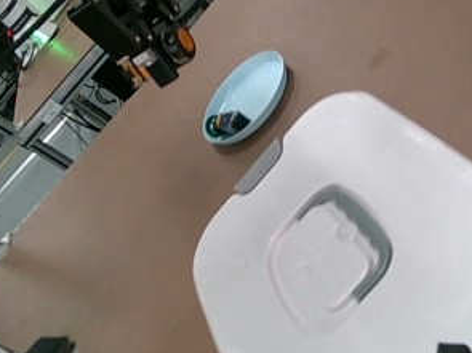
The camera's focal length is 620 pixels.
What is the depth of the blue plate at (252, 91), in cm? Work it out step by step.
True size ≈ 18.4 cm
Edge pixels: (211, 143), (281, 56)
Size in the image = √((281 − 211)² + (143 − 56)²) = 112 px
Distance from the camera = focal length × true size / size in the image = 620 × 18.4 / 112 = 101.9 cm
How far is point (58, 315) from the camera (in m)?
1.074
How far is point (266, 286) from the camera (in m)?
0.488
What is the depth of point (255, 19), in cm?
123.5
